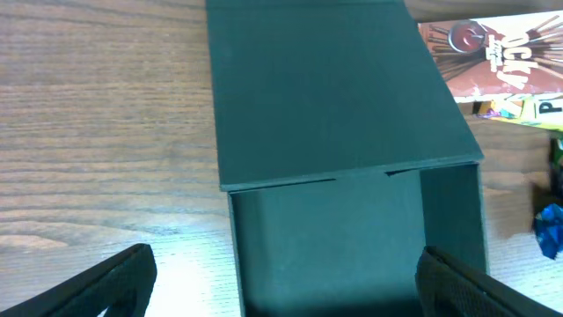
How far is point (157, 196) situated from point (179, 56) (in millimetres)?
130

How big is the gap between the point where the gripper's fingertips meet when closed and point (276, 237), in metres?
0.18

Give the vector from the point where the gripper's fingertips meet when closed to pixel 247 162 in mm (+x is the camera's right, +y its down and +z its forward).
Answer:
(-24, -31, 102)

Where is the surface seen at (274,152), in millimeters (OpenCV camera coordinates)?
(-7, -4, 202)

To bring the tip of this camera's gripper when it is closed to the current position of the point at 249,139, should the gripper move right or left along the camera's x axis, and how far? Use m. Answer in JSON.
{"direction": "left", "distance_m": 0.024}

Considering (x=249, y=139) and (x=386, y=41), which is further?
(x=386, y=41)

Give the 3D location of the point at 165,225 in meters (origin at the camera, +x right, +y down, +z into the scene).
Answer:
(-0.108, 0.061, 0.260)

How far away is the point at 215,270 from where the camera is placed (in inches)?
10.50

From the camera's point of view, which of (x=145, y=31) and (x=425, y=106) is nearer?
(x=425, y=106)

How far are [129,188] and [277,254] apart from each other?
148mm

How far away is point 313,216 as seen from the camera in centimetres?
28.0

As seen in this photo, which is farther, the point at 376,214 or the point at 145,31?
the point at 376,214

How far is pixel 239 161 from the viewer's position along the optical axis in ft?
0.65

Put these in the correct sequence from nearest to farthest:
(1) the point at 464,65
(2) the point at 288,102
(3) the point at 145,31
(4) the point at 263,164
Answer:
(4) the point at 263,164 < (2) the point at 288,102 < (3) the point at 145,31 < (1) the point at 464,65

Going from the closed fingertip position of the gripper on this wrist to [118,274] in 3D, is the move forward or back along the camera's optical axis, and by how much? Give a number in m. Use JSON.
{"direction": "back", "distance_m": 0.019}

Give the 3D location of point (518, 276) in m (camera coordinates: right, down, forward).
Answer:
(0.264, 0.132, 0.318)

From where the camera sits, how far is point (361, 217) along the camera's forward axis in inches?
11.30

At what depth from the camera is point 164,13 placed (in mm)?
260

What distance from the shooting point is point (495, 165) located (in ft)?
1.03

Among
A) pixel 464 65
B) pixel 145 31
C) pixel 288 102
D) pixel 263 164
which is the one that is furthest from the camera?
pixel 464 65

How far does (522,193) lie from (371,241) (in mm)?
188

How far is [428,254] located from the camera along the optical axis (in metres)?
0.09

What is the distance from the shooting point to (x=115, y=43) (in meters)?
0.25

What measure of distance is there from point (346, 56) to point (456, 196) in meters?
0.15

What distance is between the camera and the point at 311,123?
0.708ft

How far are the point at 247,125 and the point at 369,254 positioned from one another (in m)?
0.18

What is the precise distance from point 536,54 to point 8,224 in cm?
50.9
